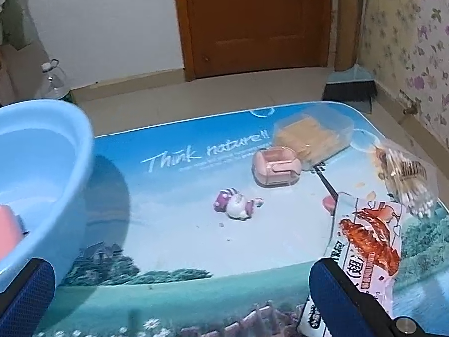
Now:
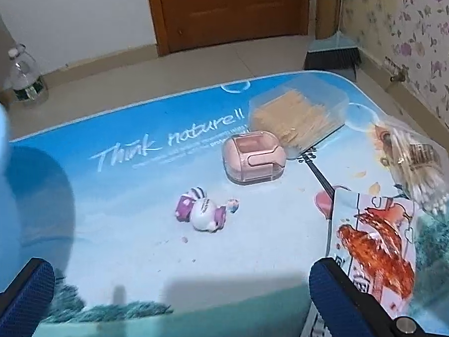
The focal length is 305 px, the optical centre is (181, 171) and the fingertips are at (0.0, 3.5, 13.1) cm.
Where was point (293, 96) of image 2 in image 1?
[310, 121]
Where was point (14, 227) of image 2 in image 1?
[85, 206]
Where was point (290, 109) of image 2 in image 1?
[307, 131]
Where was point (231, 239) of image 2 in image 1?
[257, 226]
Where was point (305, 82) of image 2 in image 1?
[320, 110]
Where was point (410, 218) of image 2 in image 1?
[398, 217]
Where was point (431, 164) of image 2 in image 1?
[417, 176]
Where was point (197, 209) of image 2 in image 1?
[232, 201]
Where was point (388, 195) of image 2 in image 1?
[382, 200]
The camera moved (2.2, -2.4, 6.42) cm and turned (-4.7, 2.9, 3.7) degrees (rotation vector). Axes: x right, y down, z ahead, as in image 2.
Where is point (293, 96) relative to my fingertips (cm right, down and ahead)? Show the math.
In image 1: (310, 121)
Lens distortion: too large to triangulate
Estimated depth ≈ 28.6 cm
Right of the camera ≈ 11.3 cm
Down from the camera ≈ -7.5 cm
From the fingertips = (right, down, depth) − fingertips = (11.3, -7.5, 28.6) − (0.0, 3.5, 13.1) = (11.3, -11.0, 15.5) cm
Between the fingers? no
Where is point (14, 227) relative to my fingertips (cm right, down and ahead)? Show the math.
In image 1: (85, 206)
Lens distortion: too large to triangulate
Estimated depth ≈ 19.0 cm
Right of the camera ≈ -11.8 cm
Down from the camera ≈ 3.9 cm
From the fingertips = (right, down, depth) − fingertips = (-11.8, 3.9, 19.0) − (0.0, 3.5, 13.1) = (-11.8, 0.4, 5.9) cm
Between the fingers? no
